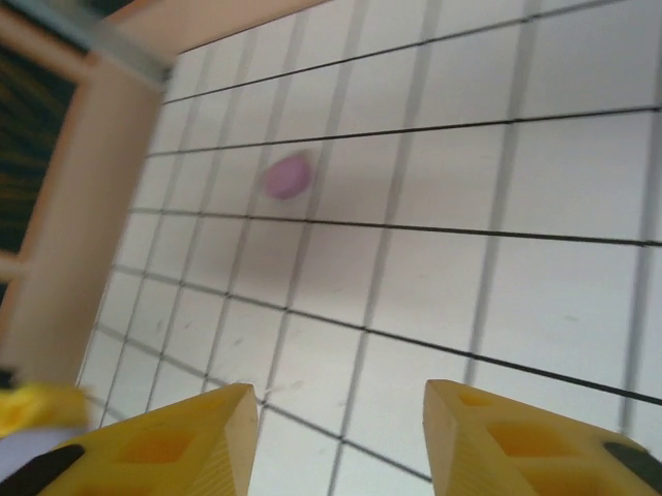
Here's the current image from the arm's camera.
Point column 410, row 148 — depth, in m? About 0.400 metres.
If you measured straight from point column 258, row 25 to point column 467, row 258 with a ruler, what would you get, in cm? About 49.3 centimetres.
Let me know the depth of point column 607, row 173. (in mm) About 295 millimetres.
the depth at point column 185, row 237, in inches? About 22.9 inches.
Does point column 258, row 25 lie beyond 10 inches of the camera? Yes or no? Yes.
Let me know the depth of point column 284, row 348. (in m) About 0.429 metres.
